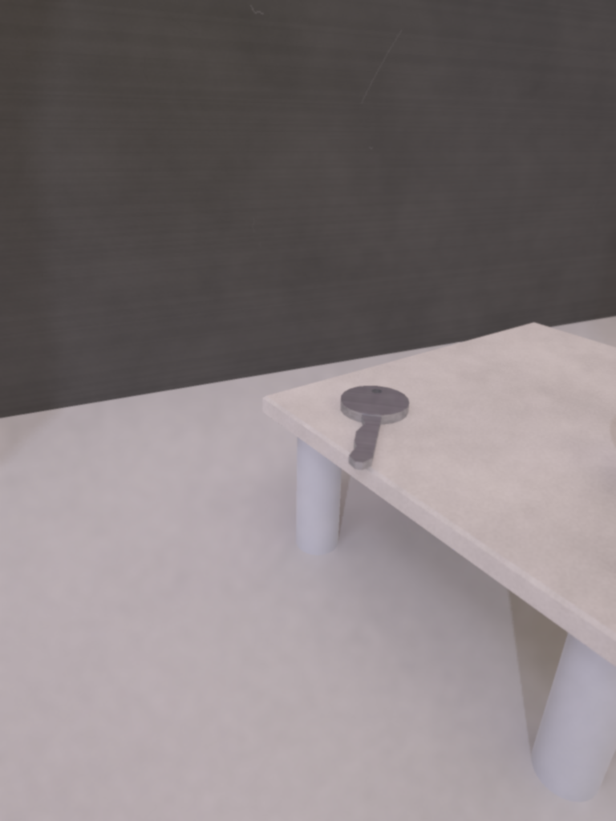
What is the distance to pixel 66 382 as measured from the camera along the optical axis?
35.3cm

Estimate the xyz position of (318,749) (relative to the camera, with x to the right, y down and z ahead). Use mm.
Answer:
(3, 98, 166)

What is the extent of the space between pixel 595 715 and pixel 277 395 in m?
0.140

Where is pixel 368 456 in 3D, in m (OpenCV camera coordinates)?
(0.018, 0.014, 0.175)

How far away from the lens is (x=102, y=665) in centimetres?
19.0

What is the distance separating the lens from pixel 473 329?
481 mm

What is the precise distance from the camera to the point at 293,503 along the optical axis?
0.897 feet

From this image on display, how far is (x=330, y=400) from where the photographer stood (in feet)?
0.713

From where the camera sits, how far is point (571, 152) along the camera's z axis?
448 millimetres

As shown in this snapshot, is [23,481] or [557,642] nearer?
[557,642]

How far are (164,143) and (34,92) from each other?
0.220 feet

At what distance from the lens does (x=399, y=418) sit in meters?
0.202

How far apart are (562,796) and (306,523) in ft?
0.396

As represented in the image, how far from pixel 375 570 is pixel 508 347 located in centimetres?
12.3

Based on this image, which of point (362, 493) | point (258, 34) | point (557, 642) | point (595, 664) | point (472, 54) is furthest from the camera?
point (472, 54)

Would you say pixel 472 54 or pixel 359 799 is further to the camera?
pixel 472 54

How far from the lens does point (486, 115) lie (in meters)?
0.402
